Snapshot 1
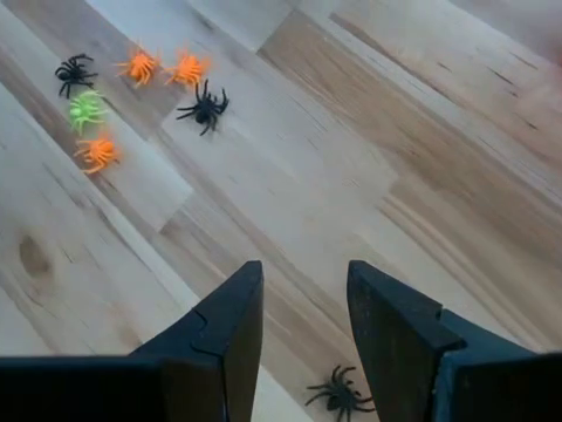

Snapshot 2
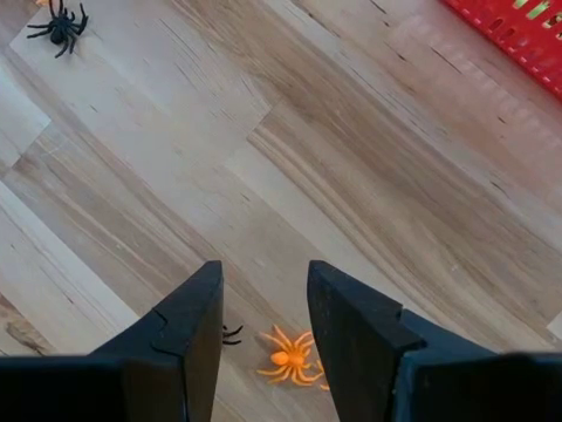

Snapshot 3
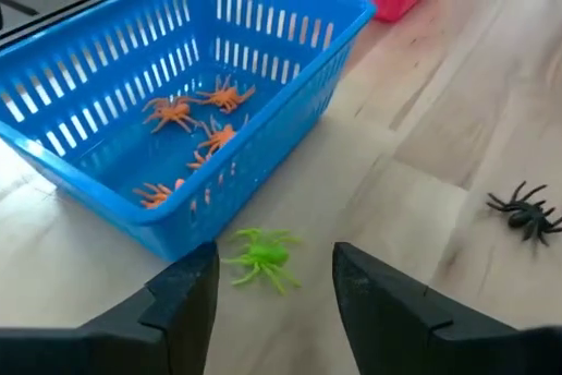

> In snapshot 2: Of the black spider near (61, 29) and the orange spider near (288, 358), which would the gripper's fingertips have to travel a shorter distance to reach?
orange spider
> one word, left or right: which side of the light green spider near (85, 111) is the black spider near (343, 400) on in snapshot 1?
right
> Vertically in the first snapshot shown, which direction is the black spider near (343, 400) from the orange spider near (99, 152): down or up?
down
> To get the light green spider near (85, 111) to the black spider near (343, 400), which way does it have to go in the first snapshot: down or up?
down
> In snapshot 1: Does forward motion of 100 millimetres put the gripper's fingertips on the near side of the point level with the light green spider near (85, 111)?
yes
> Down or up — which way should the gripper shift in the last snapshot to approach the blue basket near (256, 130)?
up
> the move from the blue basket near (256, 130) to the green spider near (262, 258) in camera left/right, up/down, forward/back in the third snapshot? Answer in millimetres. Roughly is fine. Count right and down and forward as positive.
[3, 45, 31]
